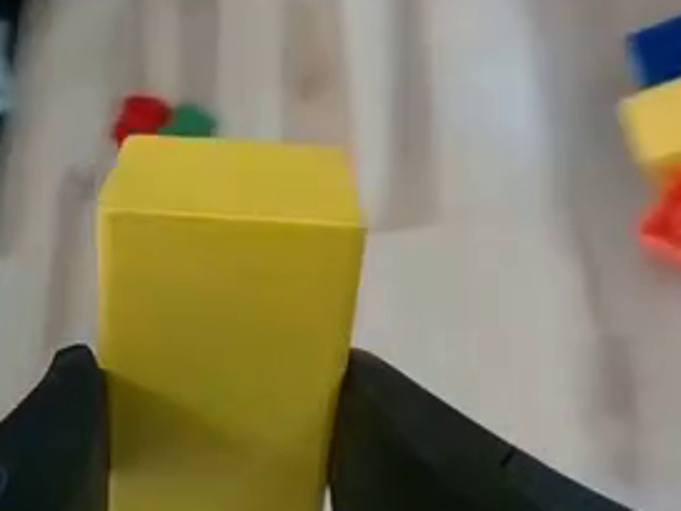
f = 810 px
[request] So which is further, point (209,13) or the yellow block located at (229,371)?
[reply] Point (209,13)
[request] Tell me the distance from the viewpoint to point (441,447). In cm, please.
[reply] Roughly 8.0 centimetres
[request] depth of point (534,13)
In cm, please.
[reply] Roughly 42.4 centimetres
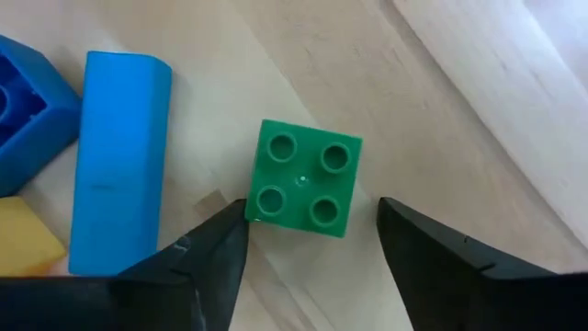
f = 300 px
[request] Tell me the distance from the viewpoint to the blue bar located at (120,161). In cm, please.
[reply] Roughly 8.8 centimetres
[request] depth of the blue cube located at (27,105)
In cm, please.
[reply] Roughly 8.8 centimetres
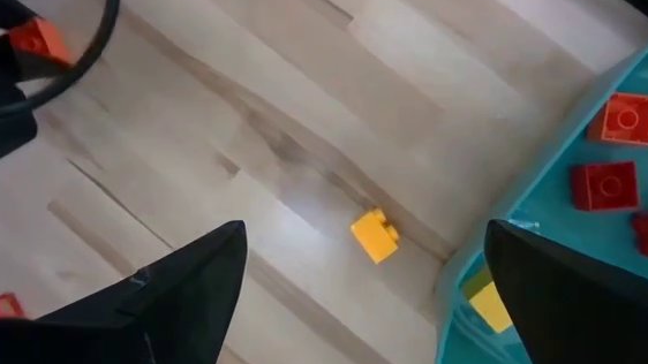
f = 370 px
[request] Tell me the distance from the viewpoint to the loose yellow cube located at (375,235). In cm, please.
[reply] Roughly 25.5 centimetres
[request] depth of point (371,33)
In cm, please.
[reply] Roughly 28.2 centimetres
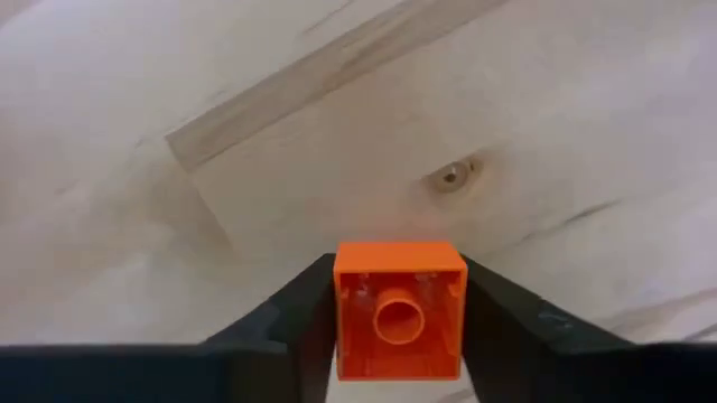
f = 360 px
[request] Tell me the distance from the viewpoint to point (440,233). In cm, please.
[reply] Roughly 10.5 centimetres
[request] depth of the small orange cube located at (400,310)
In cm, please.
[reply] Roughly 9.1 centimetres
